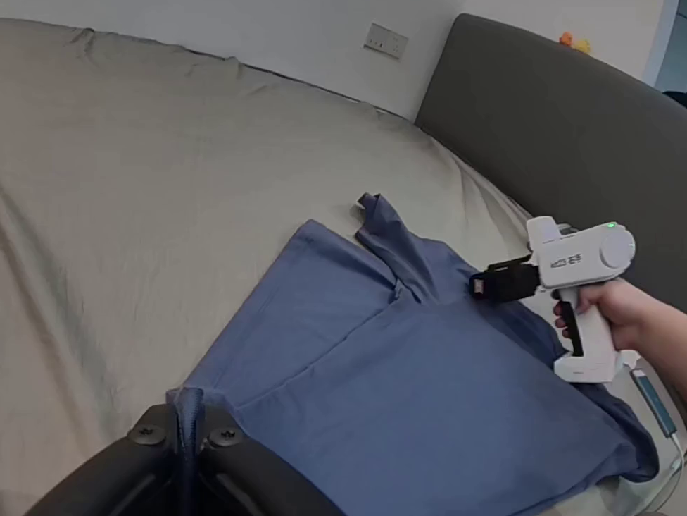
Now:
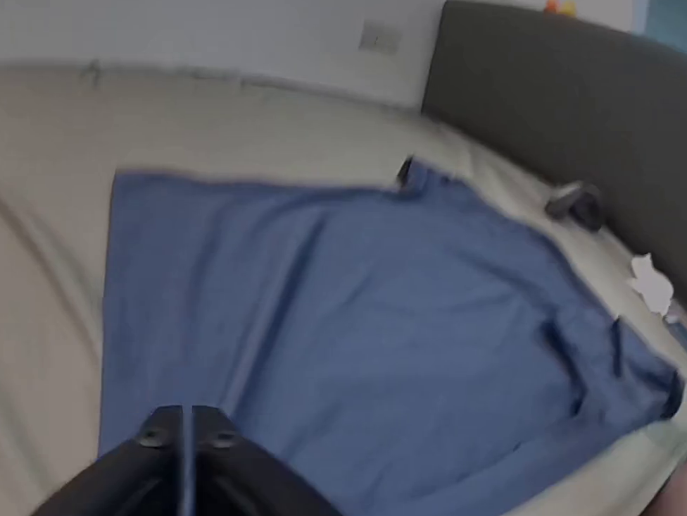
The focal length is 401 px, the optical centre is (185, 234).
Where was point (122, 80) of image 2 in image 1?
[115, 51]
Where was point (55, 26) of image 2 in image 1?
out of view
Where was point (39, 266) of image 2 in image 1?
[2, 251]
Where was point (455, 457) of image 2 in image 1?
[412, 501]
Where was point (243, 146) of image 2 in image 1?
[232, 139]
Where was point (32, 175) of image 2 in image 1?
[8, 146]
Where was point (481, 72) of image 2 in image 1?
[482, 94]
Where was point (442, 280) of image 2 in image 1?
[420, 309]
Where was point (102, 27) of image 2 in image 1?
out of view
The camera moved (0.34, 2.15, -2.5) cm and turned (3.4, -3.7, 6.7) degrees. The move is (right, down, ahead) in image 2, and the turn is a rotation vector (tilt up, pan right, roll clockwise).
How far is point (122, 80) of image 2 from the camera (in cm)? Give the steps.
Match in image 1: (115, 51)
Lens distortion: too large to triangulate
Estimated depth ≈ 109.4 cm
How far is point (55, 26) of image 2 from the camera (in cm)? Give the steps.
Match in image 1: out of view, so can't triangulate
Estimated depth ≈ 120.1 cm
